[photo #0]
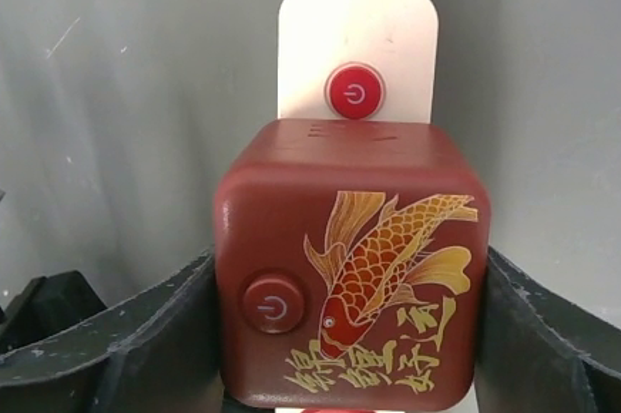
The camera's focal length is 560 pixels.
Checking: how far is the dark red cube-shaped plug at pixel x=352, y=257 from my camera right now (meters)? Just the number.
0.110
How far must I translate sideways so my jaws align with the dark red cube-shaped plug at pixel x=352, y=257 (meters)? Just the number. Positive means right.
0.001
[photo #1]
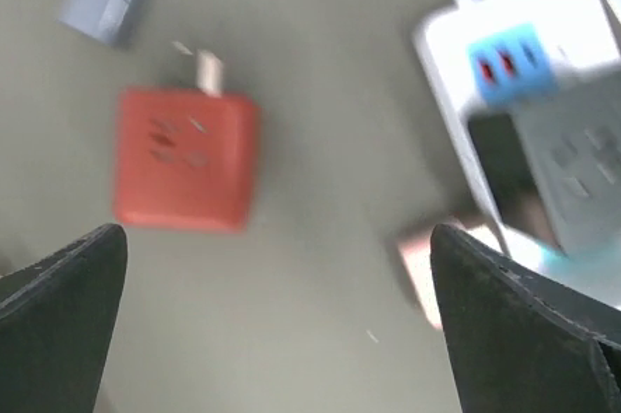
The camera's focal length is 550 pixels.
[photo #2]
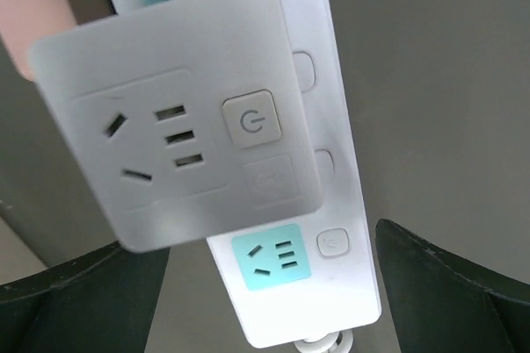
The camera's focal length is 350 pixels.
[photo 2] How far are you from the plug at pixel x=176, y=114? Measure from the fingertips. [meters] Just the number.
0.078
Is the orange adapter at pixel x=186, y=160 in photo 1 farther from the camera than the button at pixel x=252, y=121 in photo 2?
Yes.
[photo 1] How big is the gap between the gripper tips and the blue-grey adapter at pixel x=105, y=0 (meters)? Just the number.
0.160
